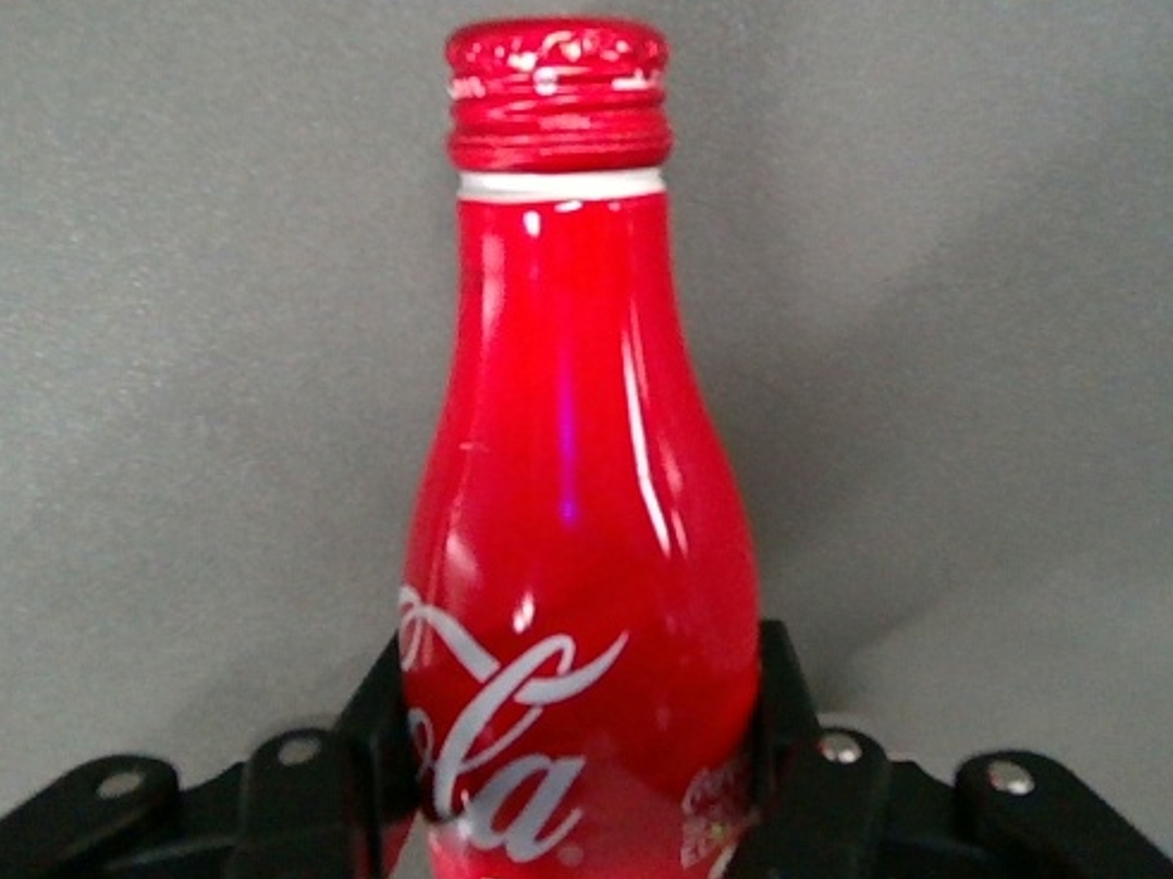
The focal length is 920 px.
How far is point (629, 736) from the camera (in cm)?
10.5
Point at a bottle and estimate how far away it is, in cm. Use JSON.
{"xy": [576, 598], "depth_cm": 10.2}
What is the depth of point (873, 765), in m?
0.102
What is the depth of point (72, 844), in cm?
9.1
